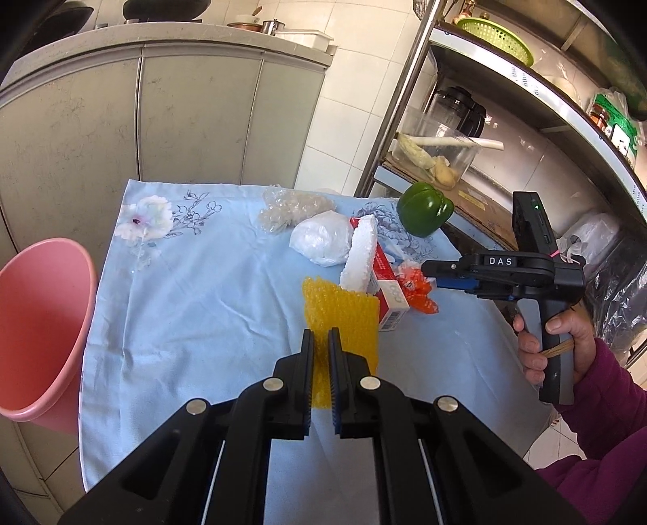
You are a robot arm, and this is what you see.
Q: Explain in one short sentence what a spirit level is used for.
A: A spirit level is used to check whether a surface is perfectly horizontal or vertical.
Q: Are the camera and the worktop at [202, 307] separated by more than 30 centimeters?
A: No.
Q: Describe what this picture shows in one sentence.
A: A black two-fingered gripper reaches over a cloth-covered table holding a few small items in a tiled kitchen, while a person at the side holds another device.
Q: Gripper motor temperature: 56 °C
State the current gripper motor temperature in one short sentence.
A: The gripper motor temperature is 56 °C.
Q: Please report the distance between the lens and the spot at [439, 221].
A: 36.5 centimeters.
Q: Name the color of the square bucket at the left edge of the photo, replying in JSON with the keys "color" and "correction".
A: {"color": "pink", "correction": "The bucket is round, not square."}
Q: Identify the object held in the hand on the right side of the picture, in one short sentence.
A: It is a black and grey hand-held device with a pistol-style grip.
